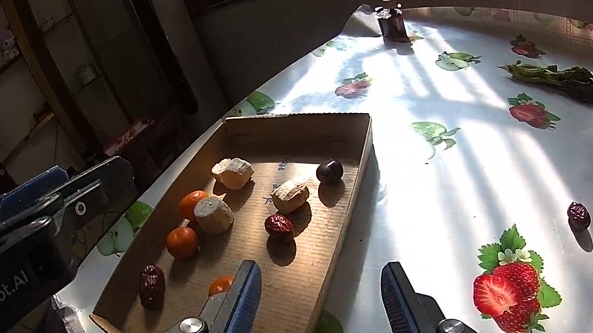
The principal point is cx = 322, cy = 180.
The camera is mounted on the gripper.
so where's the red date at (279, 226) relative to the camera? x, y, z please, in inches, axes x forward, y left, z up.
Answer: 10.0, 1.4, -1.2
With axes x forward, y left, z up, give the vector in inches that goes from the camera to the beige crusty chunk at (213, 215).
Answer: 10.7, 3.9, -0.9
